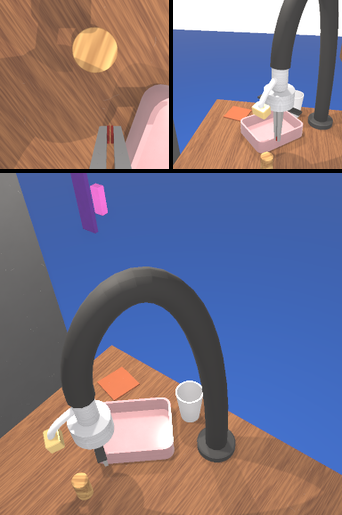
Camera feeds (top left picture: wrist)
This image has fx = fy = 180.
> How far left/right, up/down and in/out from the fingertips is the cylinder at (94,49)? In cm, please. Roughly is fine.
1 cm to the left, 6 cm up, 1 cm forward
